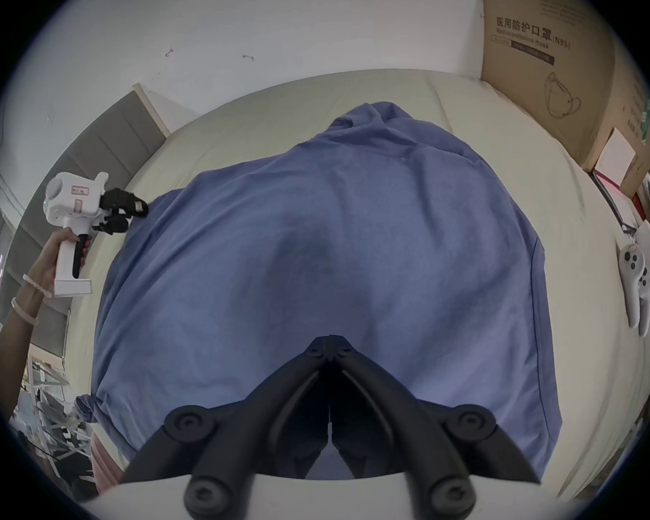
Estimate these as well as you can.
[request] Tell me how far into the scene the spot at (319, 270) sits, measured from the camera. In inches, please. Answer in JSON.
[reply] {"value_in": 6.8}
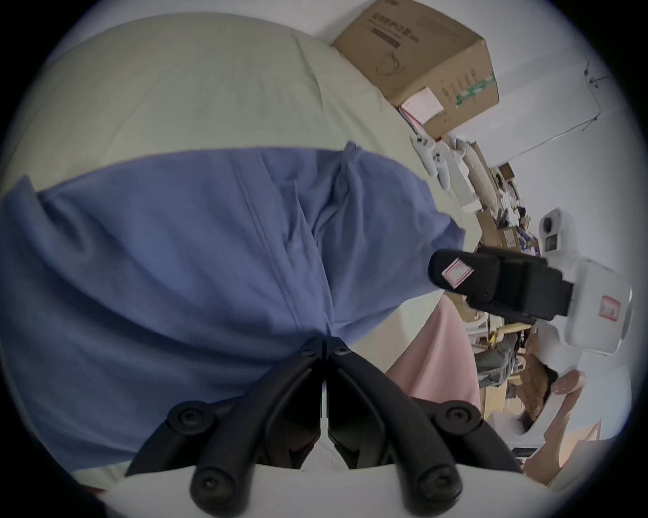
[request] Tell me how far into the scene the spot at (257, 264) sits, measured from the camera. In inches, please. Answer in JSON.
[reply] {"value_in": 4.5}
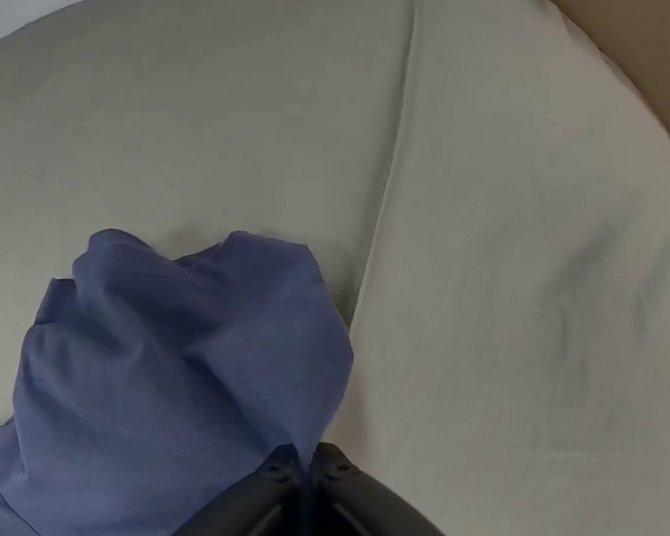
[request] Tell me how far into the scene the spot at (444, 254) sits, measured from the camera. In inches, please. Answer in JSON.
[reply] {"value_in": 7.0}
